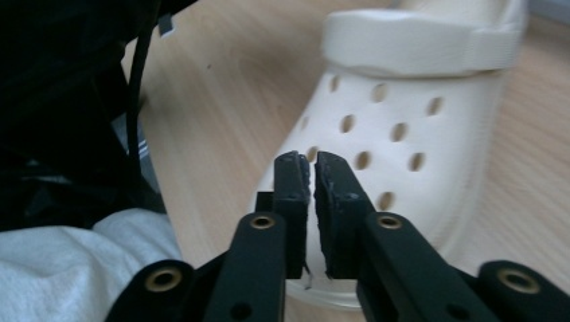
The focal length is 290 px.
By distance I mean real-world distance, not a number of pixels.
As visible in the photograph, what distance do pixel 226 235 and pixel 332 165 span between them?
141 millimetres

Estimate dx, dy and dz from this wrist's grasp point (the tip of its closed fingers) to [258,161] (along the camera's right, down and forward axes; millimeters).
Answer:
(-29, -6, 125)

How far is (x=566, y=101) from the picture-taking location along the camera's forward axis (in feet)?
0.631

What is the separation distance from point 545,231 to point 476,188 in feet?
0.127

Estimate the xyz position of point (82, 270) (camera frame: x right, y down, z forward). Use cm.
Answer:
(-12.1, 6.6, 17.5)

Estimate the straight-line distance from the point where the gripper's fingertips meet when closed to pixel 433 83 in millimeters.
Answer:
98

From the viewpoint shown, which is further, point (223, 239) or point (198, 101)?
point (198, 101)

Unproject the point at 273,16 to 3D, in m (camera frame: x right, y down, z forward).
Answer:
(-0.012, -0.168, 0.339)

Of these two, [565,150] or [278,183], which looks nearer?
[278,183]

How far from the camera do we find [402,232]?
6.7 cm

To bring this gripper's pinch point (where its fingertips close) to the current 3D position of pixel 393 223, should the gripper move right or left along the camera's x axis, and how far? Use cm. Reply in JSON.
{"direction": "right", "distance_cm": 1.8}

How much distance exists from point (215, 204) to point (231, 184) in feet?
0.066

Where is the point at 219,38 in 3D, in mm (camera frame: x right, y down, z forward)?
(-77, -146, 348)

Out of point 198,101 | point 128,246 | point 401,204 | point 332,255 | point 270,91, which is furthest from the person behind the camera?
point 198,101

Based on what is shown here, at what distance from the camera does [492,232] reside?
16.5cm

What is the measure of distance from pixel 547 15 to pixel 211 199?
30.3 centimetres

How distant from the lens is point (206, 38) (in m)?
0.356

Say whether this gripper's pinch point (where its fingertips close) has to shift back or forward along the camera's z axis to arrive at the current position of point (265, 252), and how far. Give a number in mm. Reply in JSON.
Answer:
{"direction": "back", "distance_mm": 52}

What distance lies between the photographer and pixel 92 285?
0.564ft

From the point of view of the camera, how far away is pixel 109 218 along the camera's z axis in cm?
26.1

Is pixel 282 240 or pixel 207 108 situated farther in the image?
pixel 207 108

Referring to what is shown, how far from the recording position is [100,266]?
0.193m

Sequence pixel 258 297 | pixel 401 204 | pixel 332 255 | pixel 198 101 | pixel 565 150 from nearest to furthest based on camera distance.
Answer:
pixel 258 297 < pixel 332 255 < pixel 401 204 < pixel 565 150 < pixel 198 101

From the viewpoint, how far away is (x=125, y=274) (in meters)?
0.200

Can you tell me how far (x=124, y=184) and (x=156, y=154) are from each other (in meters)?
0.048

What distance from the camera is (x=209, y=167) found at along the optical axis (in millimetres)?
250

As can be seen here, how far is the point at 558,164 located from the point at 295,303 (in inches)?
7.04
